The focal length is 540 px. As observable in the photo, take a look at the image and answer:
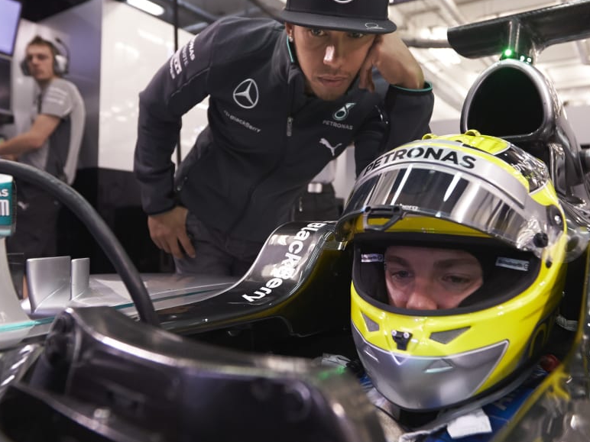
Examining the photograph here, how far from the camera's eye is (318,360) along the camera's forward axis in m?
1.01

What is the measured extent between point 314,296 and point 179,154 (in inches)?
35.7

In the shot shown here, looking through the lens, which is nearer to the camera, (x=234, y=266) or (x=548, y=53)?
(x=234, y=266)

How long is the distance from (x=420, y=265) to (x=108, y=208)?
3.08m

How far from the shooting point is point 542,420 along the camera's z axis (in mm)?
611

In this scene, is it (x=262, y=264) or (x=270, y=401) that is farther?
(x=262, y=264)

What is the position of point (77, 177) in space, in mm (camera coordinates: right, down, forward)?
(-1462, -293, 3679)

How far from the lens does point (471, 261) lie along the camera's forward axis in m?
0.88

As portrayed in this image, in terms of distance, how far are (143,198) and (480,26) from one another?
3.53 ft

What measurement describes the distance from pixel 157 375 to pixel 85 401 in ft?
0.27

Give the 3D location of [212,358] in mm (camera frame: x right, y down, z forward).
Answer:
(-61, 103, 407)

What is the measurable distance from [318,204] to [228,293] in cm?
310

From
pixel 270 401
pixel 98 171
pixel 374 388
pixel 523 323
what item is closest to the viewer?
pixel 270 401

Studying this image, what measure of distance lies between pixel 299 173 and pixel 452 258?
2.91ft

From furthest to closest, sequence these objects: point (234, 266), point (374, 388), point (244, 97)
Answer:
point (234, 266) → point (244, 97) → point (374, 388)

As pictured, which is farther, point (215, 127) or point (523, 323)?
point (215, 127)

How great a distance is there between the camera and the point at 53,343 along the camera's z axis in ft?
1.69

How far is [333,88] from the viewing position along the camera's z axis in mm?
1393

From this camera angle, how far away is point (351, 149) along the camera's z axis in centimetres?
622

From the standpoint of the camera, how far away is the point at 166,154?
1.63 metres

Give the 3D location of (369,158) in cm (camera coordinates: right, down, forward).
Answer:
(23, -19, 168)

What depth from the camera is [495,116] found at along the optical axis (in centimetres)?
129

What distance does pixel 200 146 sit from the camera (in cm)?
174
